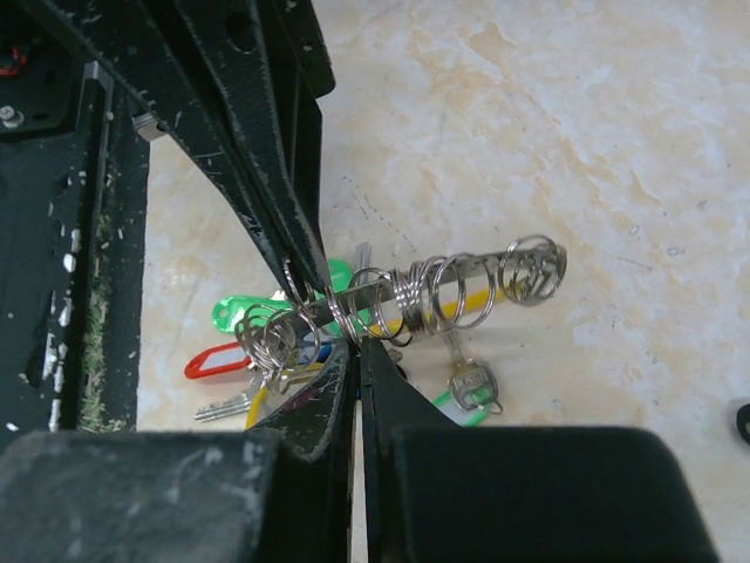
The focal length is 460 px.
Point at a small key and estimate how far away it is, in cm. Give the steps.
Pixel: (472, 386)
Edges: (452, 375), (489, 367)
Span in pixels = √((489 − 452)² + (375 − 367)²) = 38 px
Real span ≈ 1.9 cm
Distance from the camera = focal length × real span / span in pixels = 460 × 1.9 / 38 = 23.0 cm
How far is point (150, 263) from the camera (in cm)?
27.4
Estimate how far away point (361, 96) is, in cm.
31.3
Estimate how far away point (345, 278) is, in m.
0.257
